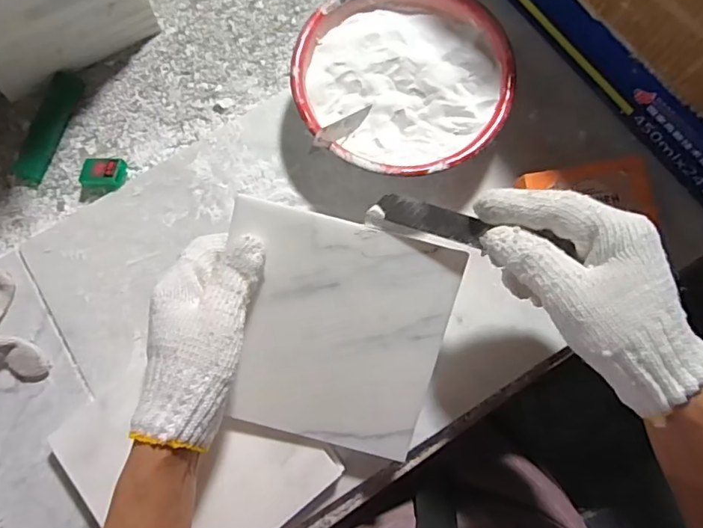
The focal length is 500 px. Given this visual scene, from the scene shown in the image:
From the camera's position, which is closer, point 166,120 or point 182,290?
point 182,290

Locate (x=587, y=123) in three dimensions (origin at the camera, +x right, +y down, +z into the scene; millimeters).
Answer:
(198, -118, 428)

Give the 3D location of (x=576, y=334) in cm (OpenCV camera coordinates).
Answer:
(11.9, 3.7, 26.9)

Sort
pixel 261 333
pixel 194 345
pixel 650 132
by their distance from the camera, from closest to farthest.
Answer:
pixel 194 345 → pixel 261 333 → pixel 650 132

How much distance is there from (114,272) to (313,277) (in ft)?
0.600

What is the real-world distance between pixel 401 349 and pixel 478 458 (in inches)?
8.21

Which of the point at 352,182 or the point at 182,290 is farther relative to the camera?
the point at 352,182

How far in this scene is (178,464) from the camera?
0.278 meters

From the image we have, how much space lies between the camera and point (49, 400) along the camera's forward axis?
374 mm

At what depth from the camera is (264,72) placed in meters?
0.450

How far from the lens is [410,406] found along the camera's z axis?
34.4cm

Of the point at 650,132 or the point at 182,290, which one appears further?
the point at 650,132

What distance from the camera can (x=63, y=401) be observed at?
37.5 cm

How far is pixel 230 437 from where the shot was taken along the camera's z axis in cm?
34.7

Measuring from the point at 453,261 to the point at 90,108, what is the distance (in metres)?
0.353

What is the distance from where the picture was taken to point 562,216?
27.7 centimetres

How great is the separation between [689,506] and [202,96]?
1.515 ft

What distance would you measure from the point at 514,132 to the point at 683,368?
0.783ft

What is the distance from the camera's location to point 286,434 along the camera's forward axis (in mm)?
345

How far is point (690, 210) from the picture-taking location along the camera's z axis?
1.372 feet

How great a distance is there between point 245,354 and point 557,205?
214mm

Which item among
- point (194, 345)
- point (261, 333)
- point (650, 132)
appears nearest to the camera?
point (194, 345)

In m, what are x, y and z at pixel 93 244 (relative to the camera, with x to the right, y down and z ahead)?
(-0.213, -0.016, 0.400)
